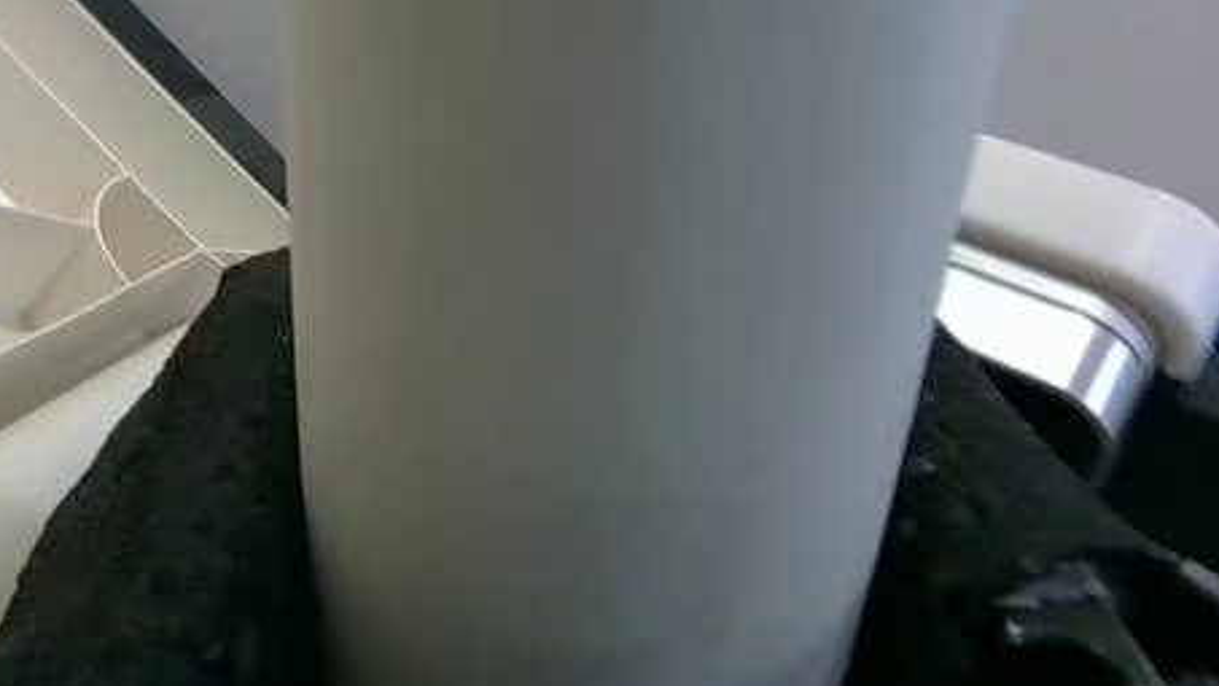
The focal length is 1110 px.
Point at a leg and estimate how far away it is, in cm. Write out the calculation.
Pixel: (631, 157)
Edges: (294, 185), (962, 185)
Span in the image = 962 - 294 = 668 px
Actual span ≈ 3.5 cm
Depth = focal length · actual span / span in the image = 1110 · 3.5 / 668 = 5.8 cm
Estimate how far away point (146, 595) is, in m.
0.055
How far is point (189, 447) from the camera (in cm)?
6.3
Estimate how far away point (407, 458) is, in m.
0.055
